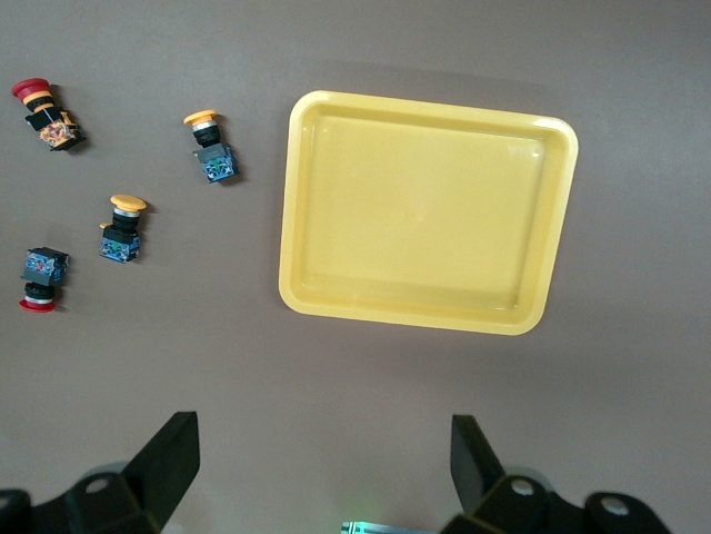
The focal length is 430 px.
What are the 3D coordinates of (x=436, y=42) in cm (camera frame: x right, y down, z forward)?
(8.9, -25.9, 49.1)

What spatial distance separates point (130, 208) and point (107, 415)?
31.3 centimetres

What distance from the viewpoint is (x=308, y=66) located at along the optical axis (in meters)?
0.500

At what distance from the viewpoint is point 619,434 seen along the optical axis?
0.605 meters

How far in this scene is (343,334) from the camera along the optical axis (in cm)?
57.7

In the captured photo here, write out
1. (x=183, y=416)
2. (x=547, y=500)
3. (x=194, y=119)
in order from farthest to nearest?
(x=194, y=119) → (x=183, y=416) → (x=547, y=500)

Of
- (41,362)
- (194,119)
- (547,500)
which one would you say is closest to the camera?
(547,500)

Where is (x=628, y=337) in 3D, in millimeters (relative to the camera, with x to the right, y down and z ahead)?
(361, 92, 571)

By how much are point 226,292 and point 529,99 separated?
0.445 metres

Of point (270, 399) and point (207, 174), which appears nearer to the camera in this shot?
point (207, 174)

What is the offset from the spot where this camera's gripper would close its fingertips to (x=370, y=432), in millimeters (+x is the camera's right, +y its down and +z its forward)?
(28, 173, 447)

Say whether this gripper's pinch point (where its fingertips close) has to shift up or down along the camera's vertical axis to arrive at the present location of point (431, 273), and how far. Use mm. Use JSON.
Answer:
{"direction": "up", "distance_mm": 54}

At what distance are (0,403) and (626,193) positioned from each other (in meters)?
0.894

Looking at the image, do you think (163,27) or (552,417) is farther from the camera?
(552,417)

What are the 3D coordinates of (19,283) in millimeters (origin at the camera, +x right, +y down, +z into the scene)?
(-452, 19, 568)

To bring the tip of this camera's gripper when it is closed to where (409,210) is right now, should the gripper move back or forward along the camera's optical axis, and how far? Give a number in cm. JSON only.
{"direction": "forward", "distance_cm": 37.3}

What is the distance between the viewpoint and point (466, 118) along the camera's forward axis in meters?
0.489

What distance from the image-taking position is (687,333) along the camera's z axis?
568mm

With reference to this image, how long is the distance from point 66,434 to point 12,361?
5.07 inches

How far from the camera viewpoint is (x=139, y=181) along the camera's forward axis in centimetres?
53.5

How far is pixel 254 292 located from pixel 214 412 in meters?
0.191

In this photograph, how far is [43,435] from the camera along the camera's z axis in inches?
24.47

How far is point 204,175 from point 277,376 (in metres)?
0.283

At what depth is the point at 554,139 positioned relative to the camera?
0.500m

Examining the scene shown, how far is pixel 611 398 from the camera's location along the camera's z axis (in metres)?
0.593

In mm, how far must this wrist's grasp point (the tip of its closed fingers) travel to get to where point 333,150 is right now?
410

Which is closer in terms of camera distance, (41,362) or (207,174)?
(207,174)
